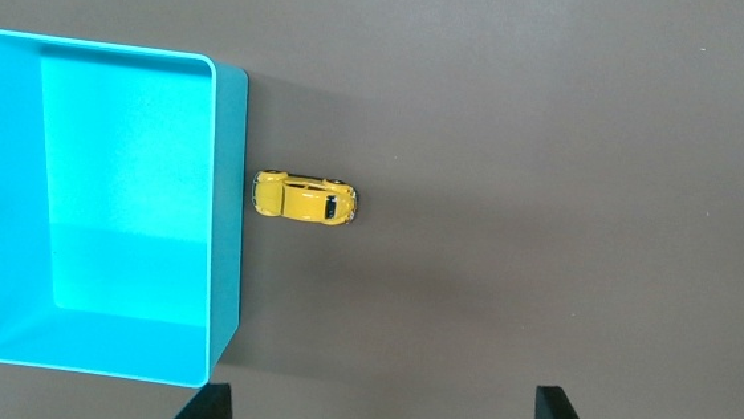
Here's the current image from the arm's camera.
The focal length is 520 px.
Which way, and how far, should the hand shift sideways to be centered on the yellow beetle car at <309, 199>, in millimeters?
101 mm left

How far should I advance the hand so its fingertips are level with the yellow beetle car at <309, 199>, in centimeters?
36.4 cm

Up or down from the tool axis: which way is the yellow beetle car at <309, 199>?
up

